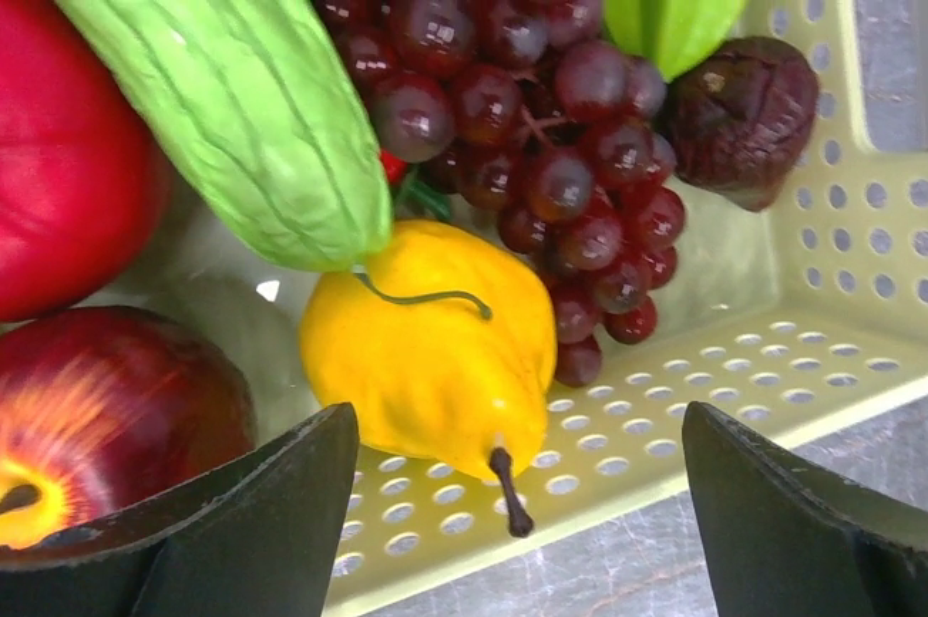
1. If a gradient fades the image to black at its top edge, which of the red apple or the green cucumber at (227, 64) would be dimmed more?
the green cucumber
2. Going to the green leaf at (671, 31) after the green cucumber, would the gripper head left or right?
right
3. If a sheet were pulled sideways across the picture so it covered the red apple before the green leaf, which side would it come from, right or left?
left
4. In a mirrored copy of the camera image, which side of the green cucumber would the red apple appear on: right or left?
right
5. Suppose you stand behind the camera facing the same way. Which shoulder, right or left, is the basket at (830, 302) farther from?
left
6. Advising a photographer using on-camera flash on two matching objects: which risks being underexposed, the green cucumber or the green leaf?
the green leaf
